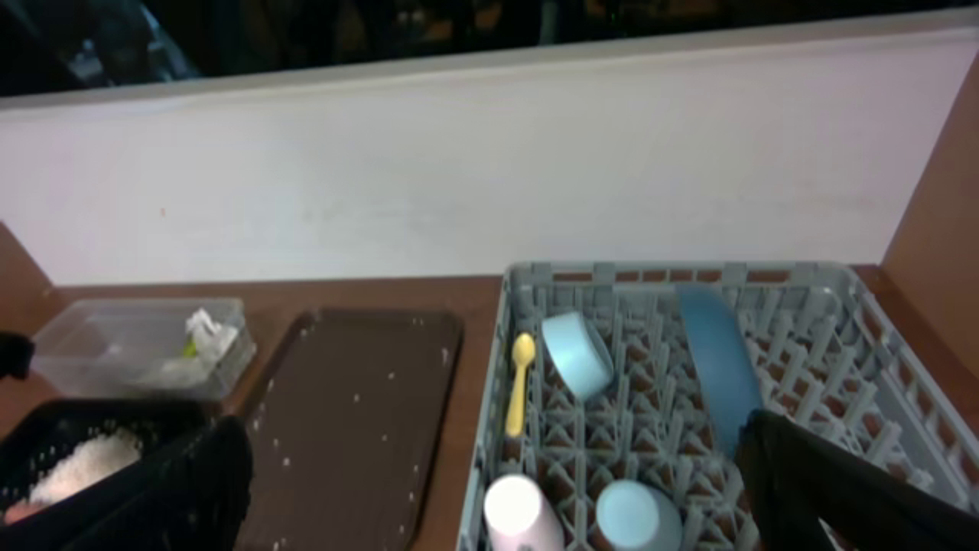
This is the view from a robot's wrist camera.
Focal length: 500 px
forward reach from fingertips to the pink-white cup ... 0.26 m
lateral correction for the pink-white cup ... right 0.03 m
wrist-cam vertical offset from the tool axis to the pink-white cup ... down 0.33 m
